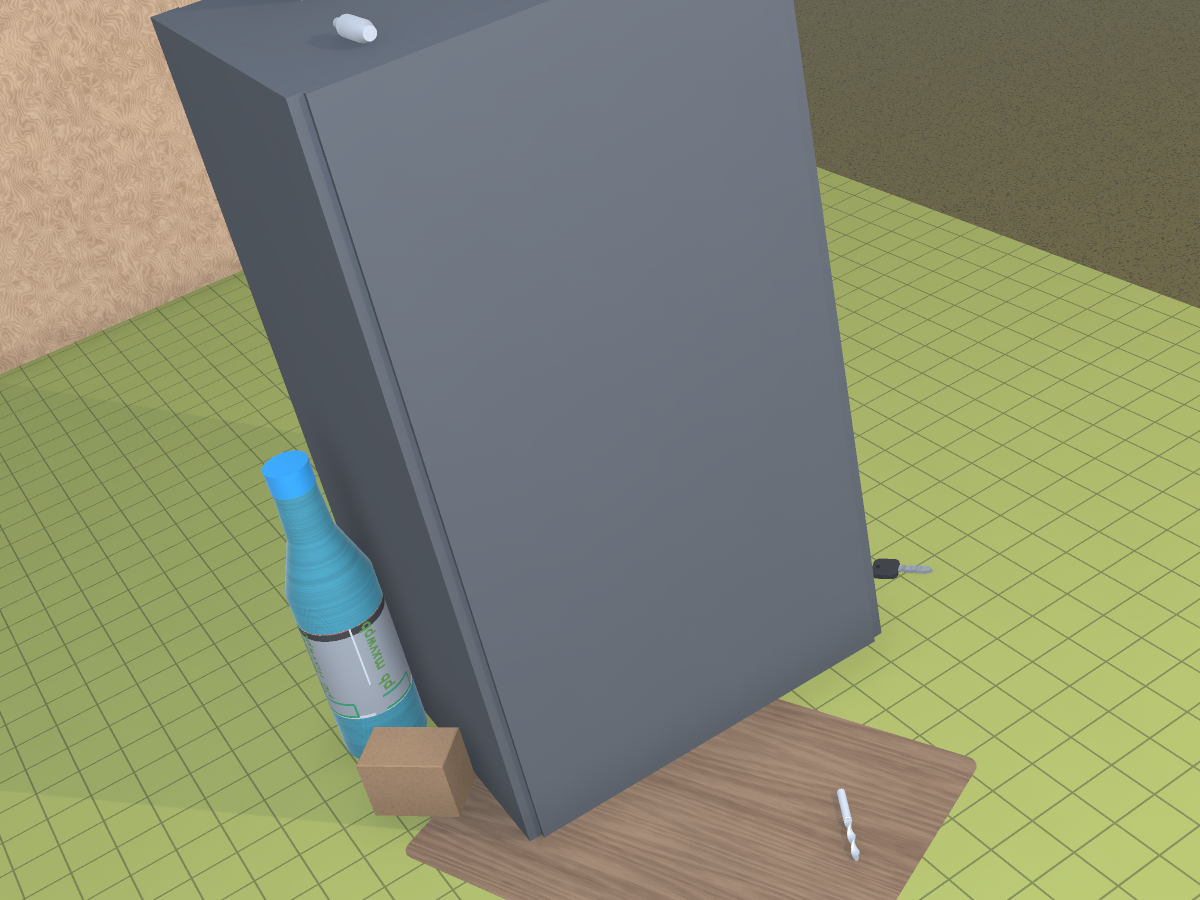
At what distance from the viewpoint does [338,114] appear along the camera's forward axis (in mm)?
733

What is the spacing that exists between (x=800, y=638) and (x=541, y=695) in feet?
0.64

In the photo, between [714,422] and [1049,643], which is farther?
[1049,643]

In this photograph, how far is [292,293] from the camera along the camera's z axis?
0.89m

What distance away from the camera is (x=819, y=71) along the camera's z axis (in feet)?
12.04

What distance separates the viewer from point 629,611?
0.95m

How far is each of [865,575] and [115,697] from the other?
0.58 metres

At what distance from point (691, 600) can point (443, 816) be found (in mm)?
221

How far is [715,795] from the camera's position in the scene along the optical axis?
0.99 meters

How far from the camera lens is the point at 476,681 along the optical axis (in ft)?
3.01

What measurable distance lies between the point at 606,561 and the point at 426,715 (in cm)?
25.5

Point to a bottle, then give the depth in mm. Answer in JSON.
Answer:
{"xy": [340, 611], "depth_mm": 1010}

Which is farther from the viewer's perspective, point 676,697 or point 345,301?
point 676,697

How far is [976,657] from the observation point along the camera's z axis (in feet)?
3.42

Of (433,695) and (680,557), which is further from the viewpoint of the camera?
(433,695)

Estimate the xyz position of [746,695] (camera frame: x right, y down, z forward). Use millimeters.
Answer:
(97, 163, 1032)

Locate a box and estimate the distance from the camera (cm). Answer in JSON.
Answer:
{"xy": [416, 771], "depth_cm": 100.0}

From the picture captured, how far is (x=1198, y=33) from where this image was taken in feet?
11.14

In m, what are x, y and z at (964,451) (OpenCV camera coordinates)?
(0.290, 0.001, 1.241)
